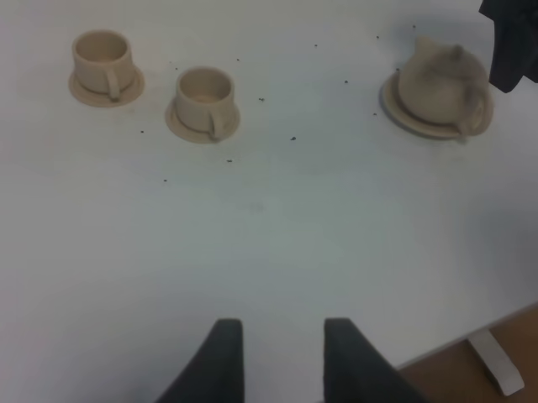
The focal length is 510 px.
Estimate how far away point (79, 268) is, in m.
0.377
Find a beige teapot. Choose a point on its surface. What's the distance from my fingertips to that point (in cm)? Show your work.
Where the fingertips would meet: at (287, 328), depth: about 12.4 cm
Beige teapot: at (443, 86), depth: about 48.6 cm
Ahead = object depth - fingertip depth = 48.6 - 12.4 = 36.2 cm
Right of the fingertips: about 15.7 cm
Down from the fingertips: about -14.3 cm
Distance = sqrt(ahead^2 + right^2 + down^2) = sqrt(36.2^2 + 15.7^2 + (-14.3)^2) = 42.0 cm
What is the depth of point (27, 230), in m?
0.392
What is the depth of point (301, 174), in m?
0.461
